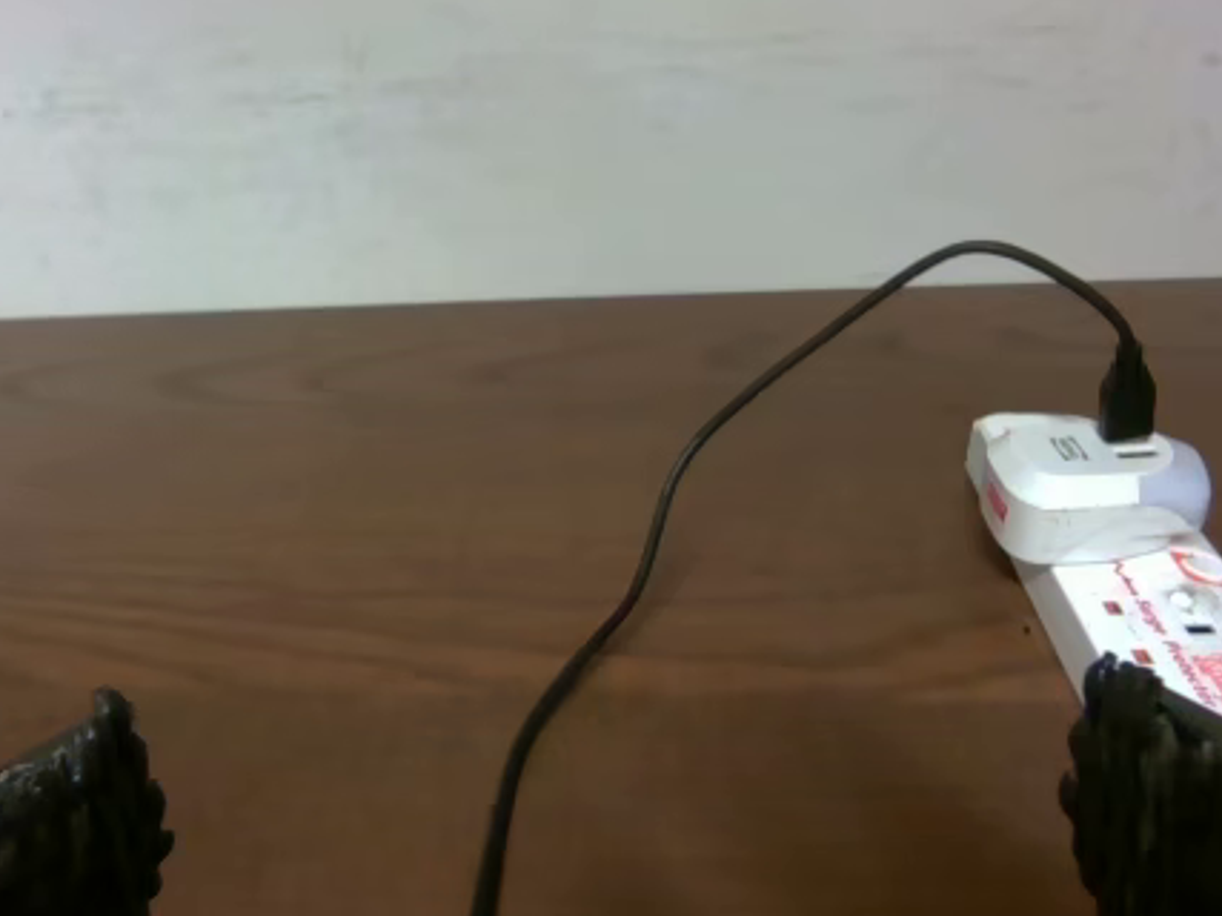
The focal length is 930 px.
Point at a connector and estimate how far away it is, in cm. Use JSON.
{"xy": [1128, 390], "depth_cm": 31.8}
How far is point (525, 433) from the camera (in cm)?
48.2
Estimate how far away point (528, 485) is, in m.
0.442
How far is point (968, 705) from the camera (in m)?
0.310
